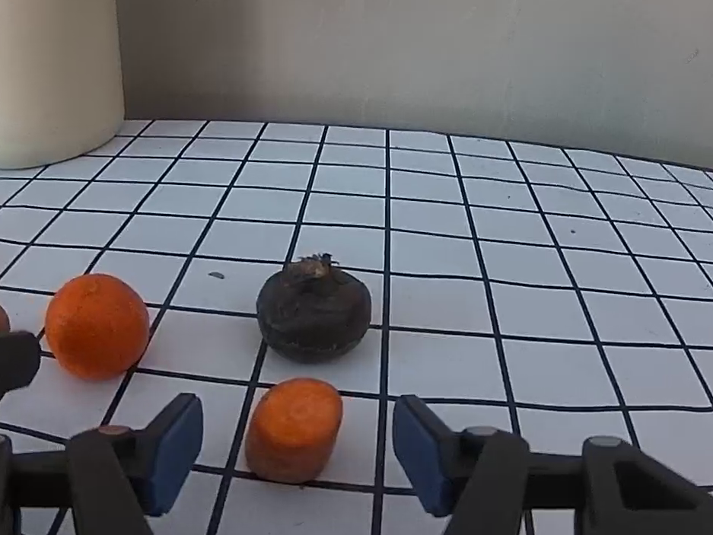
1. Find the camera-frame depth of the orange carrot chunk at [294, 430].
It's about 0.160 metres away.
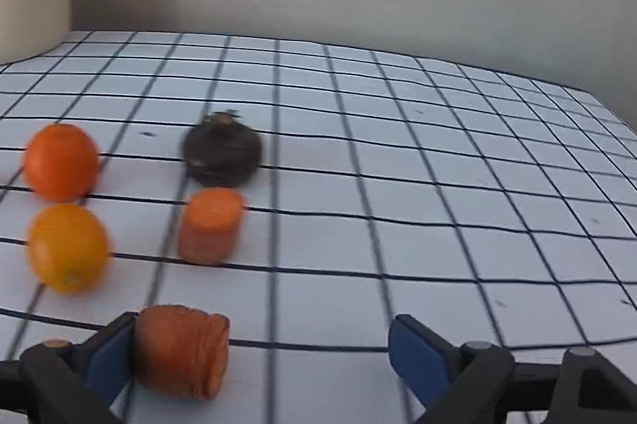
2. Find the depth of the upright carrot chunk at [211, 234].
It's about 0.192 metres away.
